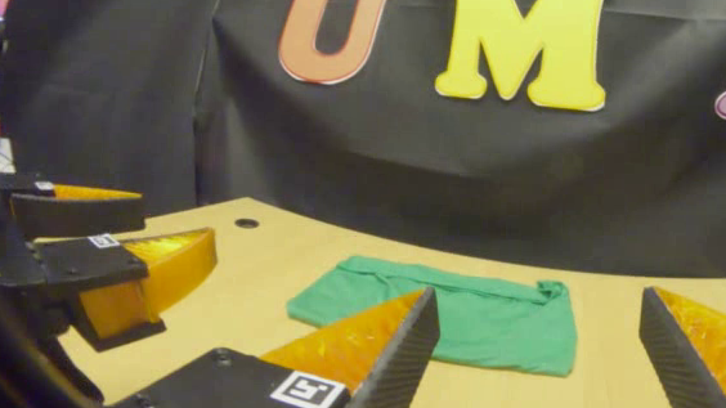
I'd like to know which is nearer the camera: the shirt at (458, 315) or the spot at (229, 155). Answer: shirt at (458, 315)
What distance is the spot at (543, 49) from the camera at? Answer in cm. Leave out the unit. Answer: 65.1
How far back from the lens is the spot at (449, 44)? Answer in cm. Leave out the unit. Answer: 76.8
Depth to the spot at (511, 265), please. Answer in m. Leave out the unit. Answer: 0.776
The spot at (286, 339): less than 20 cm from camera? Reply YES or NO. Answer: NO.
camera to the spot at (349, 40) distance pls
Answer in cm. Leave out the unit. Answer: 88.3
